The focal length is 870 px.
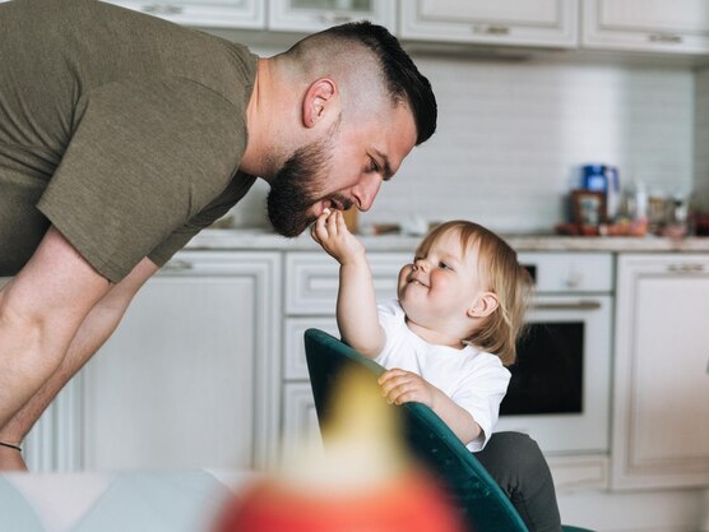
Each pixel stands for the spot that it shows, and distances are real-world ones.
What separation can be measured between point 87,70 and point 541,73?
101 inches

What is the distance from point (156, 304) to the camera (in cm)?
259

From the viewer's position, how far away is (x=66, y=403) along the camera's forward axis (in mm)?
2549

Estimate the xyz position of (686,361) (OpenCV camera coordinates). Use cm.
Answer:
(111, 32, 292)

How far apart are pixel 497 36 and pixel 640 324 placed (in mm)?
1079

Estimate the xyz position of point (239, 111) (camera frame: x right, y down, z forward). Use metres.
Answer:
(-0.15, -0.20, 1.12)

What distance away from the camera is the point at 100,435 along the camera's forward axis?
2593 mm

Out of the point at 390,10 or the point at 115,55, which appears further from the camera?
the point at 390,10

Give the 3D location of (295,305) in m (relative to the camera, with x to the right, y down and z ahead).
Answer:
(-0.18, 0.12, 2.63)

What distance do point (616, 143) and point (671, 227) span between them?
0.48 metres

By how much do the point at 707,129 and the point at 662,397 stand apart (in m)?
1.18

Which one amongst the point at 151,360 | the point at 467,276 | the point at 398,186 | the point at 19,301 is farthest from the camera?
the point at 398,186

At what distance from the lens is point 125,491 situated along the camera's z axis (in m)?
0.54

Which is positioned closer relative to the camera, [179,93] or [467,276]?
[179,93]

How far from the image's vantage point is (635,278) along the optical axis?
2.84 m

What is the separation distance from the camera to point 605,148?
11.3 ft

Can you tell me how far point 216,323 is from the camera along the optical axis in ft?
8.61

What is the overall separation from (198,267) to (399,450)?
1767 mm

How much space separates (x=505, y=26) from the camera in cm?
295

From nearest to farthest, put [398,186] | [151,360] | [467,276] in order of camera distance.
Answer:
[467,276]
[151,360]
[398,186]

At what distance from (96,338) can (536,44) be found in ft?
6.58

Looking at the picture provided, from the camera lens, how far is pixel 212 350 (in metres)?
2.64

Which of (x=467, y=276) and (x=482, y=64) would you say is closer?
(x=467, y=276)
